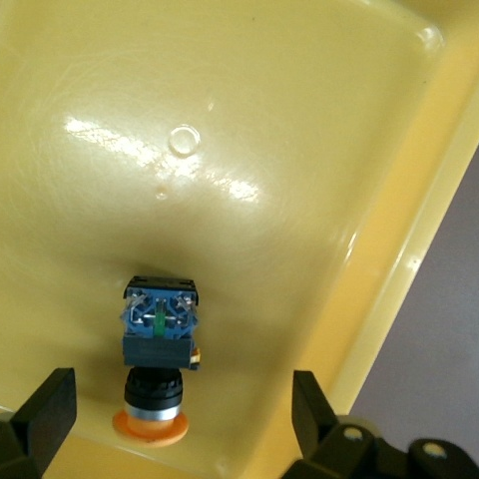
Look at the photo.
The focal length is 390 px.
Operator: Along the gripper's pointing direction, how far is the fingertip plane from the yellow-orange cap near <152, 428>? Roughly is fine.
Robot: Approx. 2 cm.
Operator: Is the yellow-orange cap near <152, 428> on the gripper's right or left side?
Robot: Left, no doubt.
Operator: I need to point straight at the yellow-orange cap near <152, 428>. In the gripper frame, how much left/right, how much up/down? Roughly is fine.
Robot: The gripper should go 2 cm to the left and 4 cm down.
